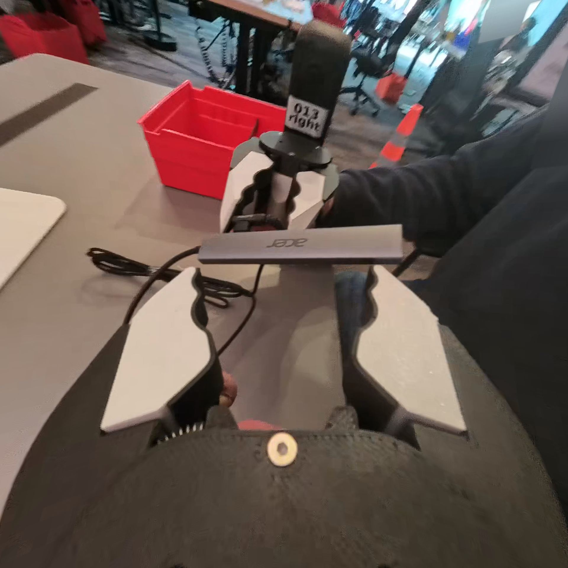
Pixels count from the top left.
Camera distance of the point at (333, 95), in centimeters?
About 21.0 cm.

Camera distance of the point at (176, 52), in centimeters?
About 286.7 cm.

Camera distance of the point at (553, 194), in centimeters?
About 24.2 cm.

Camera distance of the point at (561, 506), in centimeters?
About 19.7 cm.

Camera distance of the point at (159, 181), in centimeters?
About 43.0 cm.

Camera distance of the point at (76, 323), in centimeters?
About 26.5 cm.

